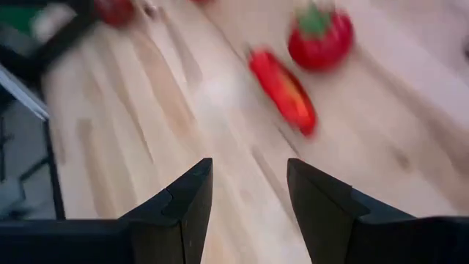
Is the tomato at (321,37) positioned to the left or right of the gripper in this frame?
right
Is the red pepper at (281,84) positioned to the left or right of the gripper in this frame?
right
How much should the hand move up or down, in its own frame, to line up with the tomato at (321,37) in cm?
5.9 cm up
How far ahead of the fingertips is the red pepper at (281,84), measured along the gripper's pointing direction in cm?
about 17.2 cm
